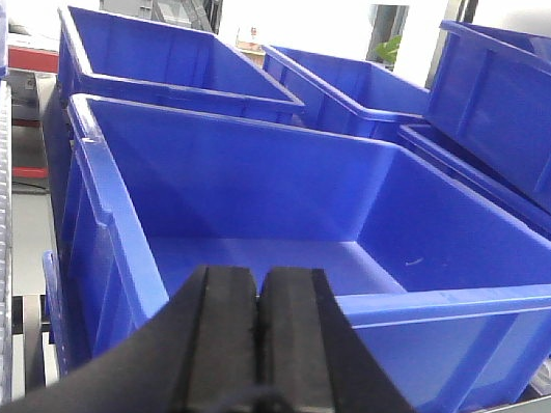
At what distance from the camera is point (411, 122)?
933 millimetres

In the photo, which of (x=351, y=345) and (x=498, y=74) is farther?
(x=498, y=74)

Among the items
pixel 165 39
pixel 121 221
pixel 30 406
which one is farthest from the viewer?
pixel 165 39

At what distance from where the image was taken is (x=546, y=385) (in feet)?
2.071

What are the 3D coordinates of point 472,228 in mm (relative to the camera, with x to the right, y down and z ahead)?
(244, 27, 655)

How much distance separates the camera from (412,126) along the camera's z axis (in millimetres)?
923

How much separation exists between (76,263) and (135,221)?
0.212 meters

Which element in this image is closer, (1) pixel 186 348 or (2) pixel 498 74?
(1) pixel 186 348

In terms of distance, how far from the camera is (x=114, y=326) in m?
0.380

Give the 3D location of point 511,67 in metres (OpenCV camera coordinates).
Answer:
(0.344, -0.203, 0.771)

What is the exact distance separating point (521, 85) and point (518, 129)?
0.205 ft

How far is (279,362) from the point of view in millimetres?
85

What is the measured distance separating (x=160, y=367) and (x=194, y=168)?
1.866ft

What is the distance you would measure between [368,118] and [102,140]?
1.700 ft

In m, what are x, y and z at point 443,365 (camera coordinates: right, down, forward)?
(0.151, 0.143, 0.479)

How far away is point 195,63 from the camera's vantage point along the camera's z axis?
46.49 inches

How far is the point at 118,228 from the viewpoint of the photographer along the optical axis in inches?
13.56

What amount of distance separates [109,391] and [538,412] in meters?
0.640

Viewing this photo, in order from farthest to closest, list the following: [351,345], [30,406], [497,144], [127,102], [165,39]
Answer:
[165,39], [497,144], [127,102], [351,345], [30,406]

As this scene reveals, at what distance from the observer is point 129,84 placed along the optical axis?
66.8 centimetres

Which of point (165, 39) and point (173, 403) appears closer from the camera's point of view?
point (173, 403)

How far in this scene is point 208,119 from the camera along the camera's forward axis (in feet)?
2.010

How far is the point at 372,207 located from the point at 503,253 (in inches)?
8.43
